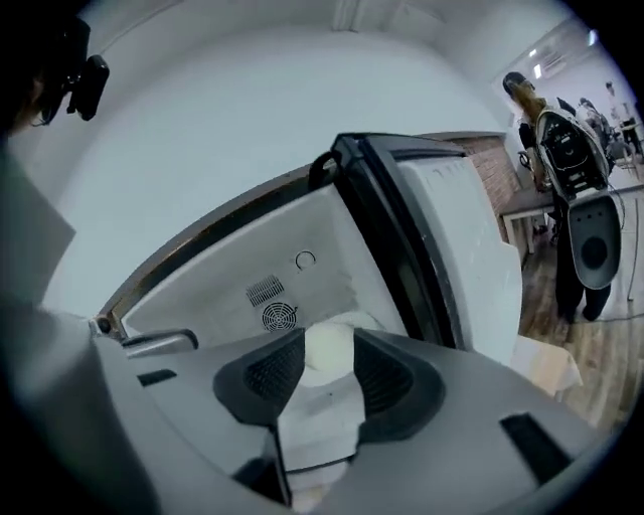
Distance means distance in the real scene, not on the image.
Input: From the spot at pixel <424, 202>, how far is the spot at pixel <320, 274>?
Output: I get 27.2 cm.
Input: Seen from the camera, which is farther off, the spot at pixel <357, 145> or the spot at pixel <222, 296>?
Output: That's the spot at pixel <222, 296>.
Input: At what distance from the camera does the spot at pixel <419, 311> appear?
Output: Estimated at 13.2 cm.
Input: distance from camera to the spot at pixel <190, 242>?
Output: It's about 13.1 cm away.
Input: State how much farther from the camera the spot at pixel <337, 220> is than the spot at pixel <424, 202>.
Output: by 5.3 cm
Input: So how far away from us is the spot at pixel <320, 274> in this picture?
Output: The depth is 35.2 cm.
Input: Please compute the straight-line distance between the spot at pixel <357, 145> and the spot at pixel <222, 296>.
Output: I'd say 39.7 cm.
